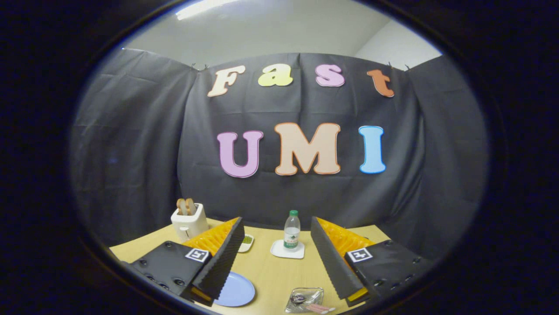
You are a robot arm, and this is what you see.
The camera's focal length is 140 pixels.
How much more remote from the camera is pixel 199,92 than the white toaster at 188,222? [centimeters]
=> 44.3cm.
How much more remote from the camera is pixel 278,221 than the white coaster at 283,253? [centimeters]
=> 28.5cm.
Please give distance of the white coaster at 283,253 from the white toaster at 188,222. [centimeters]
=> 40.8cm.
